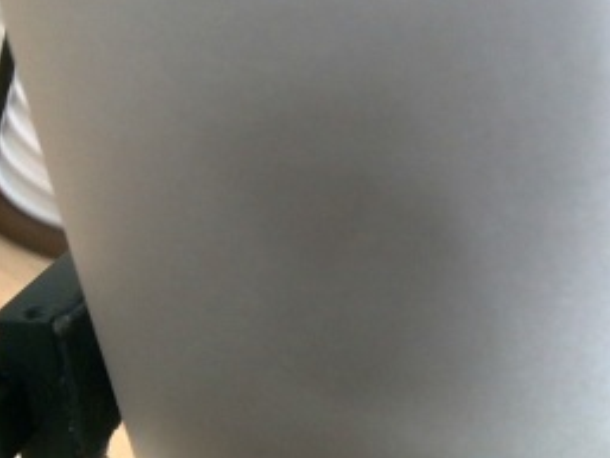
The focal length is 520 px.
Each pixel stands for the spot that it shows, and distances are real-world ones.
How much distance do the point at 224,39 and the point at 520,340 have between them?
3.5 centimetres

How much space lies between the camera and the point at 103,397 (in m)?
0.07

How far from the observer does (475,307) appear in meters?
0.04

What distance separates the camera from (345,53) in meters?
0.04

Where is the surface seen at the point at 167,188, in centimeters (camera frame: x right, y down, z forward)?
(-1.2, -0.3, 4.4)

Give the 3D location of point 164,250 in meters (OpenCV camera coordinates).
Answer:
(-0.012, 0.002, 0.047)

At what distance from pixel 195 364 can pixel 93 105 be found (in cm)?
2.6

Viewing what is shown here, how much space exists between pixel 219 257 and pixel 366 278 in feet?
0.04

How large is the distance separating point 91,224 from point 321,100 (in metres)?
0.03

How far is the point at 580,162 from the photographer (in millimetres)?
38

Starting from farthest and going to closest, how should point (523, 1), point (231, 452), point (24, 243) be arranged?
point (24, 243)
point (231, 452)
point (523, 1)

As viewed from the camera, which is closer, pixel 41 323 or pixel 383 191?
pixel 383 191

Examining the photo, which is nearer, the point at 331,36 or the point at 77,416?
the point at 331,36

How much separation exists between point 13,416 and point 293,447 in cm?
3.4

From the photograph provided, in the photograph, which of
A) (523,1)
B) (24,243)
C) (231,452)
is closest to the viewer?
(523,1)

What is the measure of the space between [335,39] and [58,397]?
0.180ft

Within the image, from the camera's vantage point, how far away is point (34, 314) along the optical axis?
6.5cm

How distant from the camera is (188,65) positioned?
3.8 cm

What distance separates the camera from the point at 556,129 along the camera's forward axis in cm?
3.7

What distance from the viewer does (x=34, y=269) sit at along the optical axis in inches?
8.99

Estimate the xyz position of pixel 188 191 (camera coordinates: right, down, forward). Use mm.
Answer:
(-10, -3, 43)

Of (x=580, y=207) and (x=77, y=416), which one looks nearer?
(x=580, y=207)

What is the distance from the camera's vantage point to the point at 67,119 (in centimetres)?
4.6
